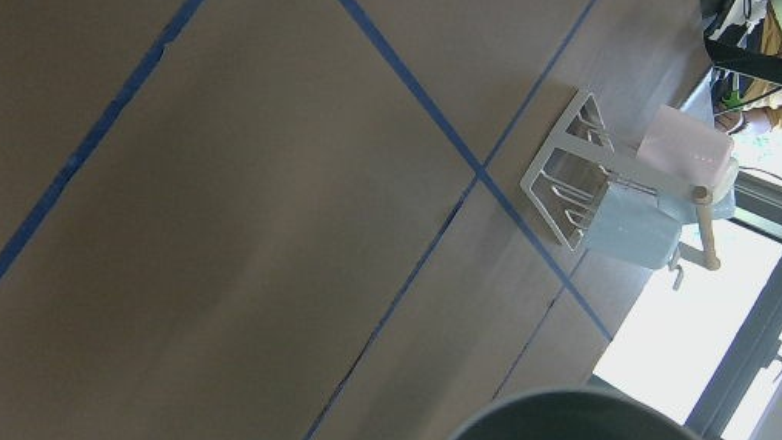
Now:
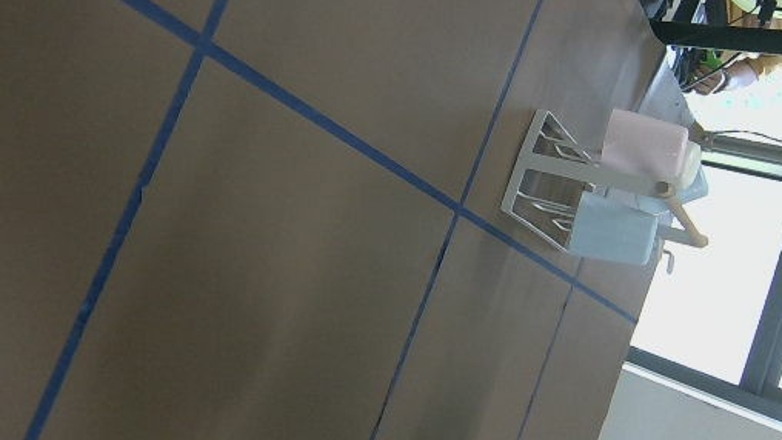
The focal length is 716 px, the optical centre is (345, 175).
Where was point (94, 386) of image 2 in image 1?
[64, 256]
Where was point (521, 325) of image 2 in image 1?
[507, 312]
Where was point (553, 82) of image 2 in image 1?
[601, 64]
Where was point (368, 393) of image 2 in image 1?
[346, 342]
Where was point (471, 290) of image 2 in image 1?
[470, 261]
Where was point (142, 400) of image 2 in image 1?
[113, 286]
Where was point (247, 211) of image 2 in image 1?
[270, 106]
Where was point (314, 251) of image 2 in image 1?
[328, 173]
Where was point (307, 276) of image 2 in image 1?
[314, 198]
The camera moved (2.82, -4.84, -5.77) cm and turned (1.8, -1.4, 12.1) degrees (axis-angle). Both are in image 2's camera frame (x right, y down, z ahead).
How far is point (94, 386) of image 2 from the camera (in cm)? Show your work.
Match in image 1: (64, 256)
Lens distortion: small
Corrected for the turn = (64, 256) rotated by (-1.8, 1.4, -12.1) degrees = (108, 333)
Disparity in y = 333 − 386 = -53 px
Pixels from centre = 333 − 175 = 158 px
Depth = (focal length × move down − pixels from centre × move ahead) ÷ disparity = (716 × (-4.84) − 158 × (-5.77)) ÷ (-53) = (-3465.44 − (-911.66)) ÷ (-53) = -2553.78 ÷ (-53) = 48.2 cm
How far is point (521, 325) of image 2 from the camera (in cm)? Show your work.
Match in image 1: (507, 312)
Lens distortion: small
Corrected for the turn = (507, 312) rotated by (-1.8, 1.4, -12.1) degrees = (554, 297)
Disparity in x = 554 − 521 = 33 px
Pixels from centre = 554 − 345 = 209 px
Depth = (focal length × move right − pixels from centre × move ahead) ÷ disparity = (716 × 2.82 − 209 × (-5.77)) ÷ 33 = (2019.12 − (-1205.93)) ÷ 33 = 3225.05 ÷ 33 = 97.7 cm
